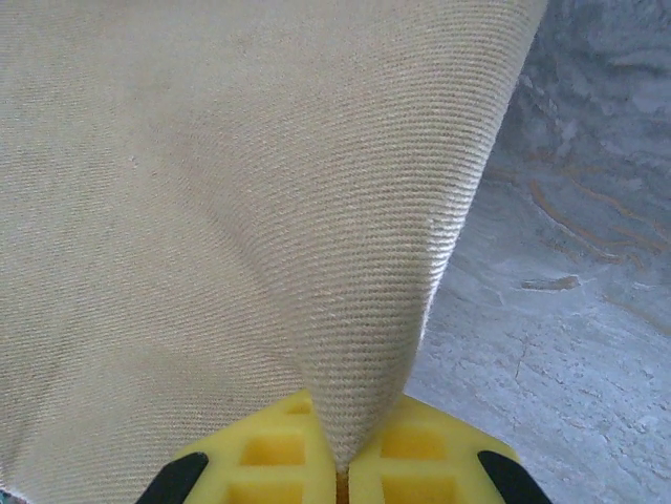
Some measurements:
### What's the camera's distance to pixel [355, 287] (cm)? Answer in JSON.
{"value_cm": 7.6}

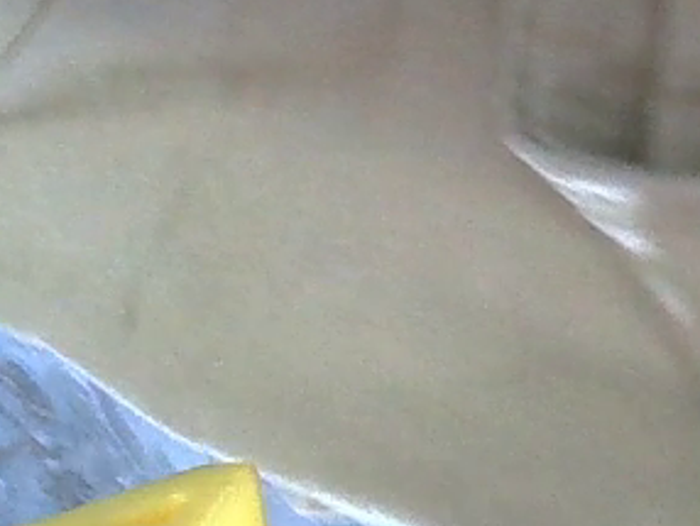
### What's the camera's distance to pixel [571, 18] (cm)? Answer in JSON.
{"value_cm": 17.9}

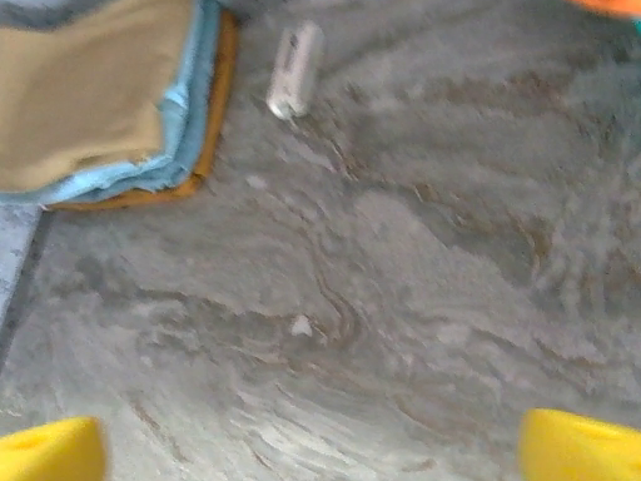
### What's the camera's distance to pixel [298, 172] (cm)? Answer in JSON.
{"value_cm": 49.2}

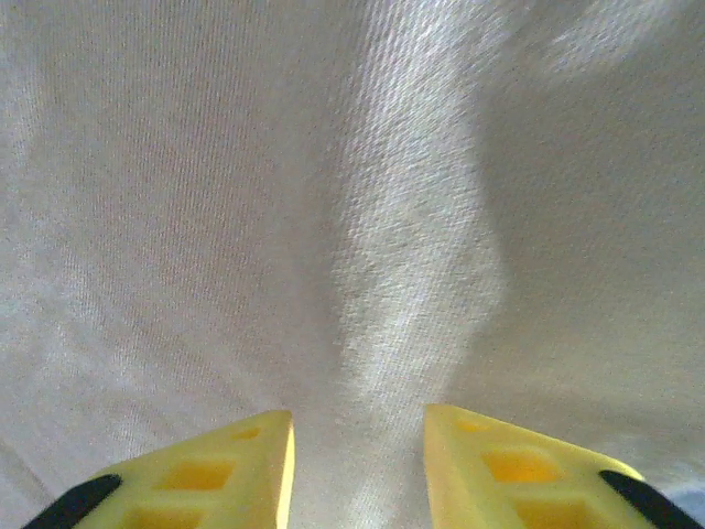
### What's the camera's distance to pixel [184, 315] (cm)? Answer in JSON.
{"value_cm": 14.0}

